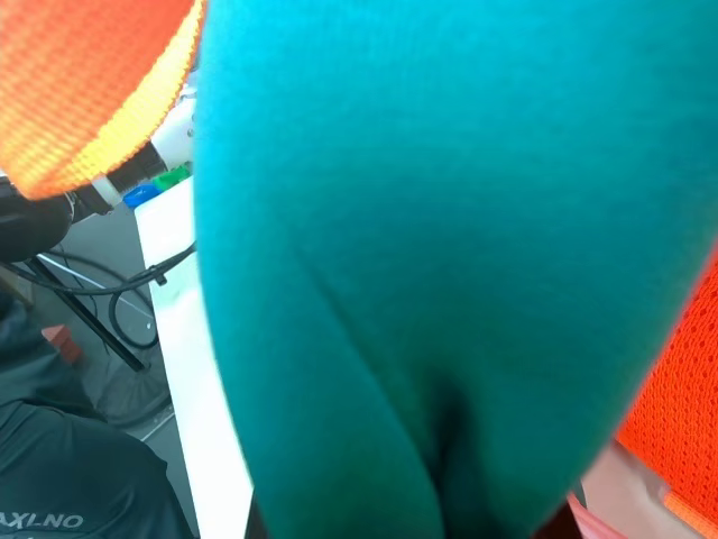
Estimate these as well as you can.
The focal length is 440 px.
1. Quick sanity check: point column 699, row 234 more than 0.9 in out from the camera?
yes
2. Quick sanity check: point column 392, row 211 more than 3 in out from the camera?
no
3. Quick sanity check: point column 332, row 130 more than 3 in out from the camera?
no
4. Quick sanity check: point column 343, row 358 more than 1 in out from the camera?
yes
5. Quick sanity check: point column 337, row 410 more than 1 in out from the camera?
yes
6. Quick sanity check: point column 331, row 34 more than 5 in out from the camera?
no
